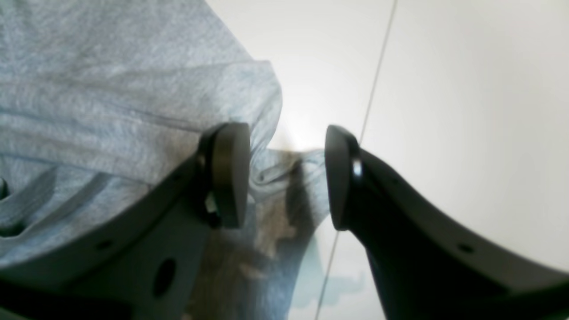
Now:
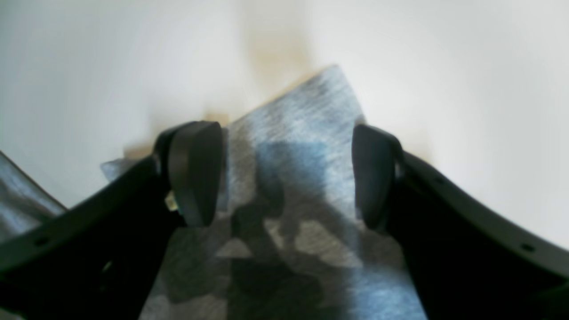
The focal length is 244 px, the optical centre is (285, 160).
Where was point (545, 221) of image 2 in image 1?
out of view
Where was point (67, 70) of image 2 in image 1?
out of view
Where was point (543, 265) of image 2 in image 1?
on the gripper
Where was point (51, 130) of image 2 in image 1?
out of view
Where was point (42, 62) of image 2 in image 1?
out of view
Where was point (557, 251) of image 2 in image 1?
on the gripper
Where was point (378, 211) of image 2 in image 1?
on the gripper
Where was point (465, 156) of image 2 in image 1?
out of view
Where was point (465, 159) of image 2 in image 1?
out of view
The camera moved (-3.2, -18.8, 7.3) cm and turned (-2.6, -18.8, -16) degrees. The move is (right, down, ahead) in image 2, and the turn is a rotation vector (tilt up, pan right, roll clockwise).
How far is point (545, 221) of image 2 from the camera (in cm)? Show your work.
Match in image 1: out of view, so can't triangulate
Depth ≈ 10.0 cm
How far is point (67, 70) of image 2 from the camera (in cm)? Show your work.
Match in image 1: out of view, so can't triangulate
Depth ≈ 14.8 cm
